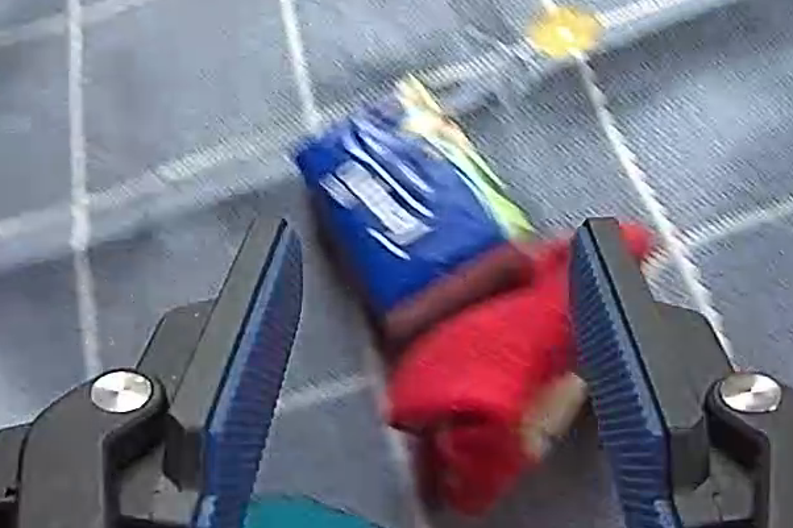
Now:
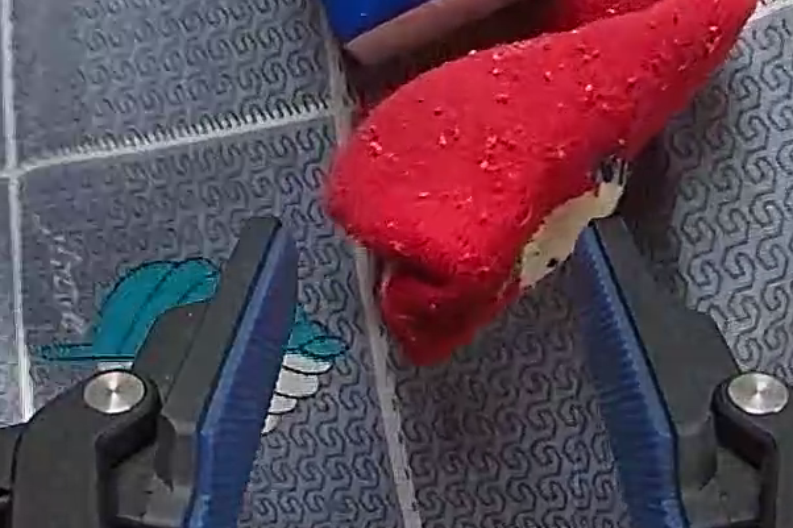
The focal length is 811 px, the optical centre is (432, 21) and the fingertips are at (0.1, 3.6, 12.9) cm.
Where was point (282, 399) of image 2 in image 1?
out of view
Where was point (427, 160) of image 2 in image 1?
[460, 365]
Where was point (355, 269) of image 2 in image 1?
[402, 473]
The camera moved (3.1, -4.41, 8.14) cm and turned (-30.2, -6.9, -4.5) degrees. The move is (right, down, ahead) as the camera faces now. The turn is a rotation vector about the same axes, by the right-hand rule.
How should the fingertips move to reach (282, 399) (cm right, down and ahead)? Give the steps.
Match in image 1: out of view, so can't triangulate
Depth by eye ≈ 17.3 cm
Right of the camera ≈ -3.5 cm
Down from the camera ≈ 8.9 cm
Offset = (right, down, depth) − fingertips = (-3.5, 8.9, 17.3) − (0.1, 3.6, 12.9) = (-3.6, 5.3, 4.4) cm
Would the fingertips close on that exact spot? no
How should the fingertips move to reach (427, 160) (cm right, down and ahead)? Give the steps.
Match in image 1: (460, 365)
Lens distortion: too large to triangulate
Depth by eye ≈ 13.2 cm
Right of the camera = (x − centre x) × depth ÷ focal length = (427 − 432) × 13.2 ÷ 811 = -0.1 cm
Down from the camera = (y − centre y) × depth ÷ focal length = (160 − 21) × 13.2 ÷ 811 = 2.3 cm
Offset = (right, down, depth) − fingertips = (-0.1, 2.3, 13.2) − (0.1, 3.6, 12.9) = (-0.2, -1.3, 0.3) cm
Would the fingertips close on that exact spot? maybe
